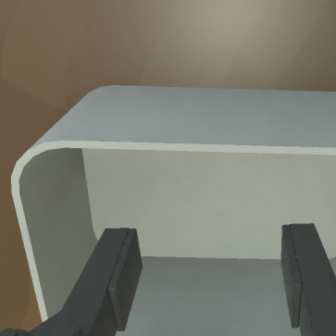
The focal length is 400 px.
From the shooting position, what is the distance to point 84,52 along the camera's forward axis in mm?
207

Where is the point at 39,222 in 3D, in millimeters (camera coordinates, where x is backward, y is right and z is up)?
(-182, -54, -23)

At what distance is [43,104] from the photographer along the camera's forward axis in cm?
22.4

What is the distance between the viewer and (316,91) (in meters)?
0.198

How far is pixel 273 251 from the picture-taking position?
24.7 cm

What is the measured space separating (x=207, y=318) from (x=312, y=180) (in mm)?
95

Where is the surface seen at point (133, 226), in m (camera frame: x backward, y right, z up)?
(-0.251, -0.020, -0.036)

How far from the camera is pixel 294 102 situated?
18.3 centimetres

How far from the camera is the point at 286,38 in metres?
0.188

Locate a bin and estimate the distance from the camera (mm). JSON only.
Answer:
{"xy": [226, 209], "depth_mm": 237}

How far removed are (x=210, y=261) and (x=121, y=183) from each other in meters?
0.075

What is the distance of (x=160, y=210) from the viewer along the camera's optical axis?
0.243 meters

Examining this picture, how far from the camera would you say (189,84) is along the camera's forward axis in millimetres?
207

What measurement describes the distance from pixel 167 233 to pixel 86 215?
49 mm
